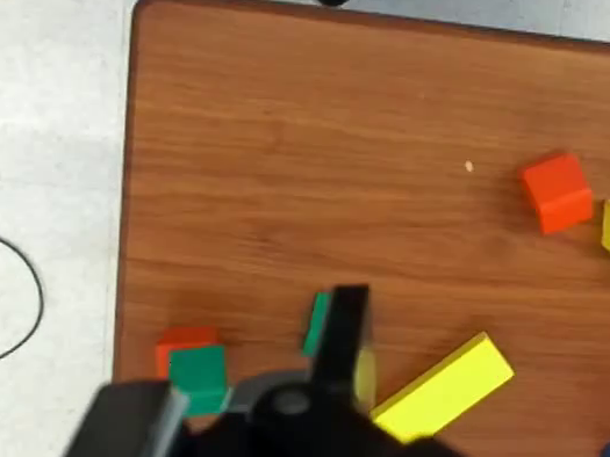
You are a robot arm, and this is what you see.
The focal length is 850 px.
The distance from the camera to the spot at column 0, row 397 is 135.7 centimeters.
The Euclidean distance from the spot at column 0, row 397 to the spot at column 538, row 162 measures 108.1 centimeters.
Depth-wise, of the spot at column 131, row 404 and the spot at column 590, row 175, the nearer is the spot at column 131, row 404.
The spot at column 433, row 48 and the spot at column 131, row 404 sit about 39.1 centimeters from each other.
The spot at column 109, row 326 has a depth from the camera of 132.3 centimeters.
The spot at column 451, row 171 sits 49.0 centimeters from the camera.
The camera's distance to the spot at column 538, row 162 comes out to 48.6 centimeters.
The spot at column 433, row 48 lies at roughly 47.8 centimeters from the camera.
